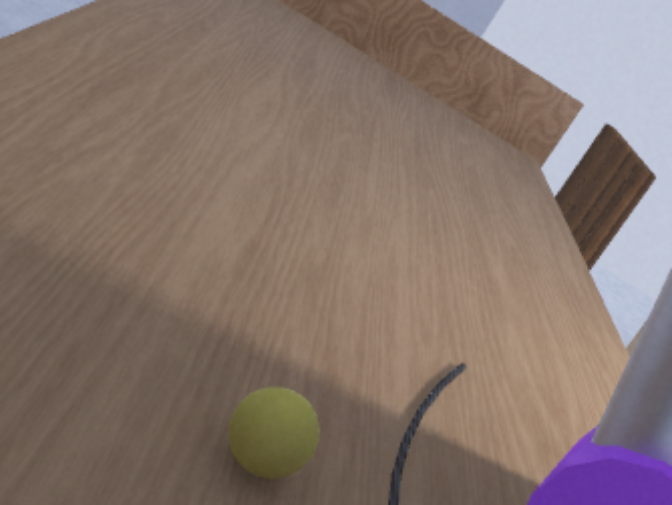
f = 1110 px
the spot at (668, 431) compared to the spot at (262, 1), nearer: spot at (668, 431)
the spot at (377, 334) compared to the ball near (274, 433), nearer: ball near (274, 433)
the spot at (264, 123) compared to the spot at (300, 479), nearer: spot at (300, 479)
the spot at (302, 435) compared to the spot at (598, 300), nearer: spot at (302, 435)
